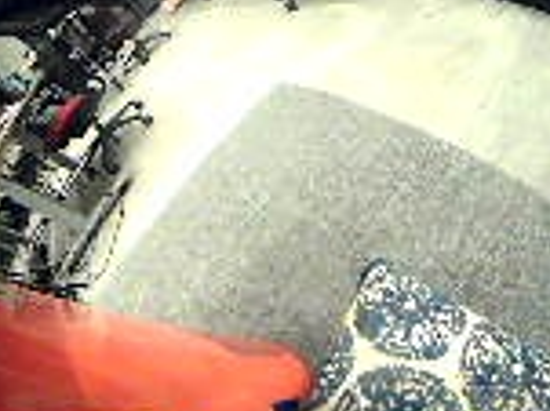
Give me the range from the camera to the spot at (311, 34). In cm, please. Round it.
129 centimetres

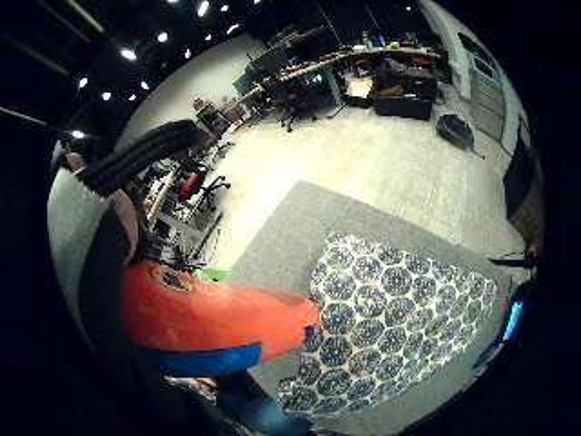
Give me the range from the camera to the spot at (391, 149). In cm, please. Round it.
88 centimetres

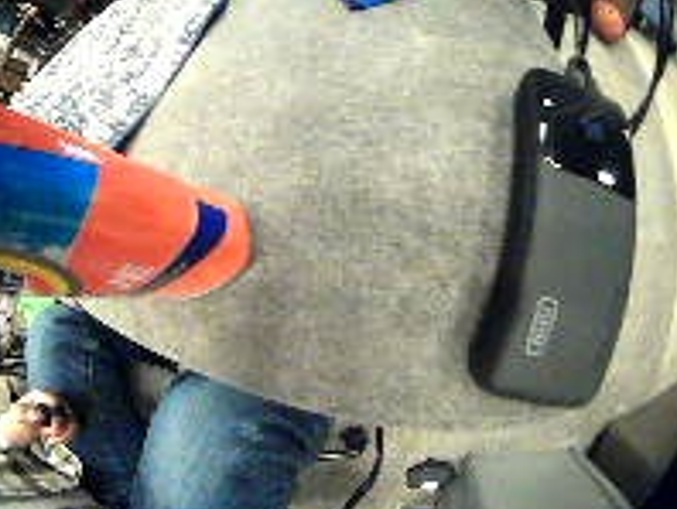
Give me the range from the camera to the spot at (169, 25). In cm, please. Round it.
15 centimetres

